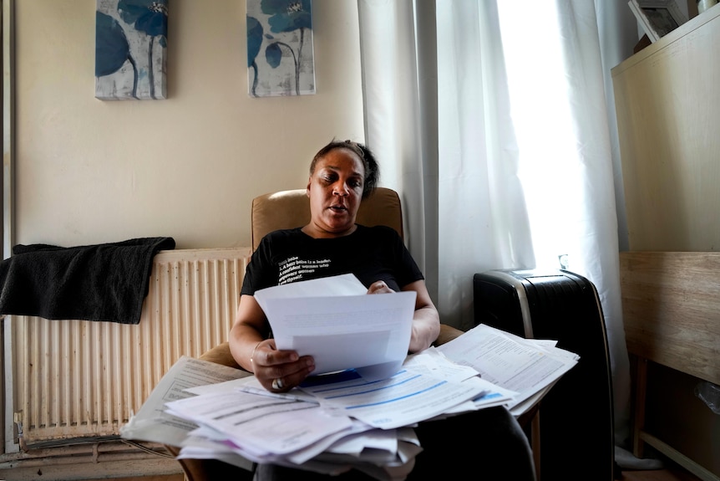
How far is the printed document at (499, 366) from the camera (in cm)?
74.7
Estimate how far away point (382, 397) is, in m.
0.558
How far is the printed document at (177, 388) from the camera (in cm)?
58.0
